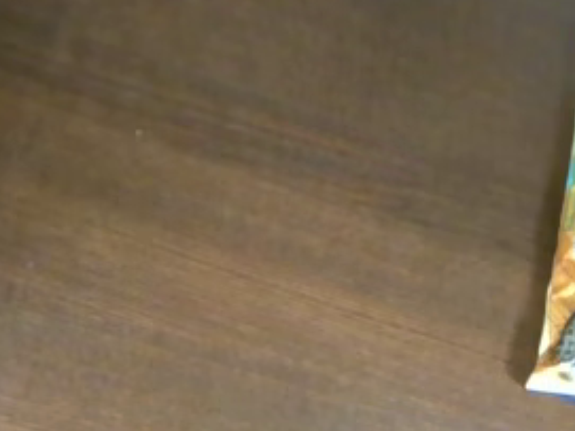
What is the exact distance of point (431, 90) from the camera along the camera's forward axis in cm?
42.6

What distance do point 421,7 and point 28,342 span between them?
1.001 feet

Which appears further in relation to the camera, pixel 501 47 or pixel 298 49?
pixel 501 47

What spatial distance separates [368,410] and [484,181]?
155 millimetres

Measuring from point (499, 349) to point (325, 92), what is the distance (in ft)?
0.595

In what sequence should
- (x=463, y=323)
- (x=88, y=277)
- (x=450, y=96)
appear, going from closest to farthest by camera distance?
(x=88, y=277), (x=463, y=323), (x=450, y=96)

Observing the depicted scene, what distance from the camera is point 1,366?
1.121ft

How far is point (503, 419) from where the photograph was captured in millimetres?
388

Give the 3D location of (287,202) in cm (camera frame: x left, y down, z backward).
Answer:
(0.0, -0.7, -39.1)

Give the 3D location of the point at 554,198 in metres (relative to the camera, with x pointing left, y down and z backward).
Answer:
(-0.166, -0.010, -0.427)

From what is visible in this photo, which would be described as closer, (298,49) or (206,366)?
(206,366)

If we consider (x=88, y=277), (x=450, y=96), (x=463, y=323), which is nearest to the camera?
(x=88, y=277)

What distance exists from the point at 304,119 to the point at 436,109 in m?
0.084

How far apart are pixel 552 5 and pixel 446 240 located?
18.3cm

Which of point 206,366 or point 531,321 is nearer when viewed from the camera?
point 206,366

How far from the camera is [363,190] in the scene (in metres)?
0.403

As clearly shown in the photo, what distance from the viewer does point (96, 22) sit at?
0.392m

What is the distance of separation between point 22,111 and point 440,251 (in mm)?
247

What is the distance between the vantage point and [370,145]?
41.0 cm

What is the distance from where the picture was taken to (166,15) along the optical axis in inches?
15.84

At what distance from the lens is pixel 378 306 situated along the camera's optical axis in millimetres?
388

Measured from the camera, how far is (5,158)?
1.198 feet

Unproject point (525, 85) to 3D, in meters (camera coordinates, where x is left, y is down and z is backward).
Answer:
(-0.152, -0.082, -0.441)
